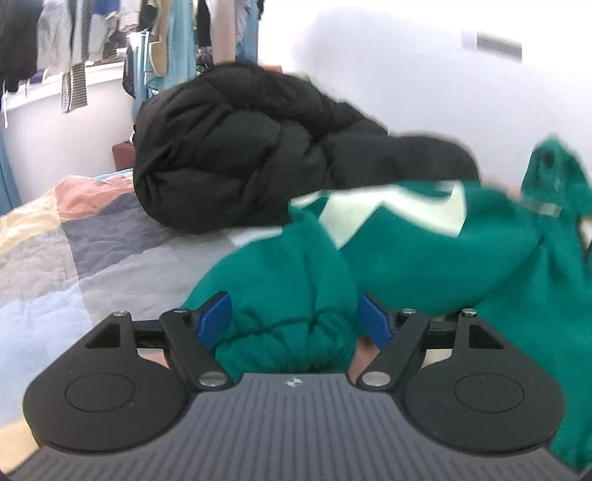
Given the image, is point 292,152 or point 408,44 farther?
point 408,44

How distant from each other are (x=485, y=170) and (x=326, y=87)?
1.08 meters

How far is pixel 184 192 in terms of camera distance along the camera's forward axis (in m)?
0.30

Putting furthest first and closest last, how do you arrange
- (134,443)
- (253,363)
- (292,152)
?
(292,152), (253,363), (134,443)

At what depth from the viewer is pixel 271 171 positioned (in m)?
0.35

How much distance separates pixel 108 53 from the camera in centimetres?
78.5

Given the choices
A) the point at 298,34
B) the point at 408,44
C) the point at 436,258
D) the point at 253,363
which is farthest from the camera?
the point at 298,34

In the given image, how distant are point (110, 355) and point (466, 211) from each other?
288 millimetres

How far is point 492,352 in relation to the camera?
6.2 centimetres

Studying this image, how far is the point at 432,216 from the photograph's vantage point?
237 millimetres

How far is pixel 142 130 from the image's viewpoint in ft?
0.99

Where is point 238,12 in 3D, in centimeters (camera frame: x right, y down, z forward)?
(-31.2, -114.8, 103.5)

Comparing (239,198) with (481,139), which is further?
(481,139)

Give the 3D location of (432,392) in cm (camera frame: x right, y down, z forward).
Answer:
(3.1, 3.6, 5.3)

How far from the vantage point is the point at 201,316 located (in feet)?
0.33

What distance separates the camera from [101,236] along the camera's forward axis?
0.30 metres

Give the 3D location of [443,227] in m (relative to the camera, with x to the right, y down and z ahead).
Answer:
(0.134, -0.010, 0.232)

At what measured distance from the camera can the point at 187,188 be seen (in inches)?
12.02

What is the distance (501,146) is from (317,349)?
1569 millimetres

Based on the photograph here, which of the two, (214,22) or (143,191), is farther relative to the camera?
(214,22)

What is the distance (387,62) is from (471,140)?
25.28 inches

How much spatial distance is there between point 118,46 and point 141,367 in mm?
1283

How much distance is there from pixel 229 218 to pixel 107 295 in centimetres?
17.2
